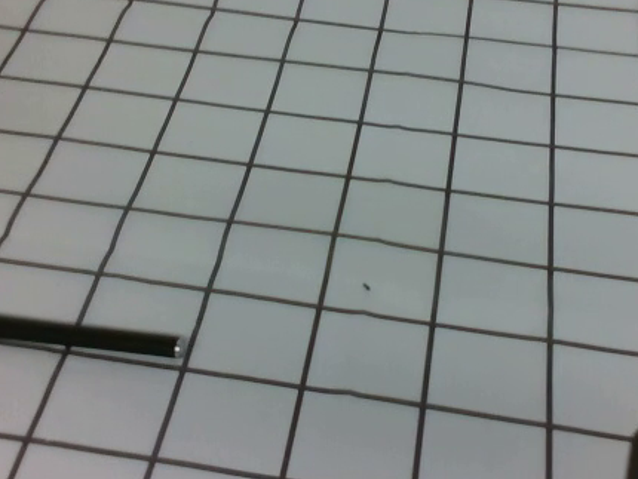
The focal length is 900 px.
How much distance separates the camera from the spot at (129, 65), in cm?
Around 54.4 centimeters.
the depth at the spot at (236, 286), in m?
Around 0.445 meters.
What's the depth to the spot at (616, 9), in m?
Around 0.596 meters.
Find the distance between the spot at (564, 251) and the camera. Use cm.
Around 45.7 centimeters.
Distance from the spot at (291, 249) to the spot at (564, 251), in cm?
Around 13.9 centimeters.
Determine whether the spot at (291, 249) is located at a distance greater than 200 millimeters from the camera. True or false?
True.
